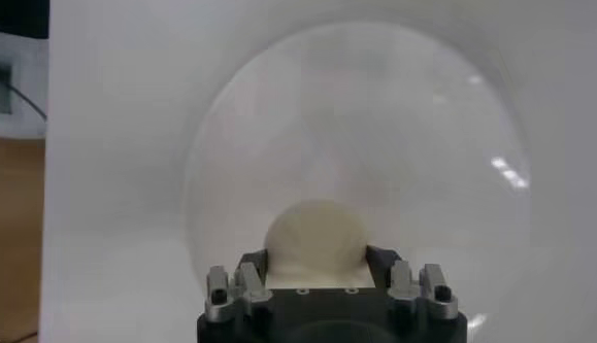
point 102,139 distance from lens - 0.29 metres
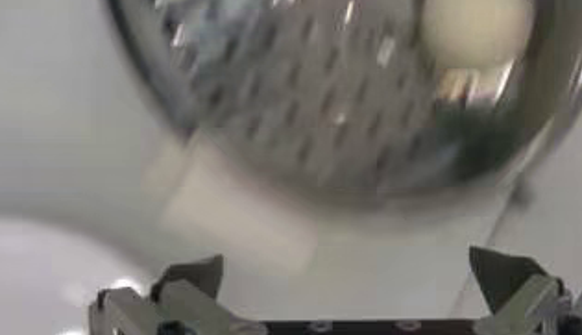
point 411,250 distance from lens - 0.57 metres
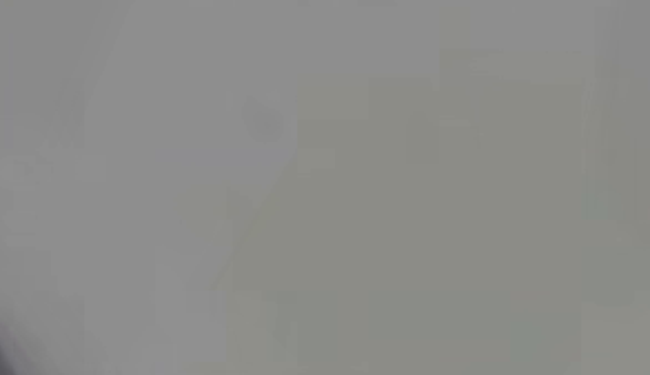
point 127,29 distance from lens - 0.74 metres
